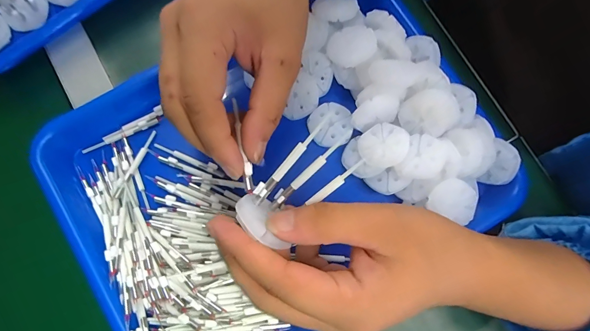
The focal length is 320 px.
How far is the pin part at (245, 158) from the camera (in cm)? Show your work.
Endpoints: (234, 98), (251, 192)
Physical size: about 5.9 cm
Size in the image = sqrt((251 - 234)^2 + (192 - 98)^2) = 96 px
Depth = focal length * physical size / size in the image = 320 * 5.9 / 96 = 19.7 cm
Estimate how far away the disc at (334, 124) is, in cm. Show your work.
Endpoints: (329, 102), (329, 147)
Physical size: about 3.9 cm
Size in the image = 147 - 102 = 45 px
Depth = focal length * physical size / size in the image = 320 * 3.9 / 45 = 27.7 cm
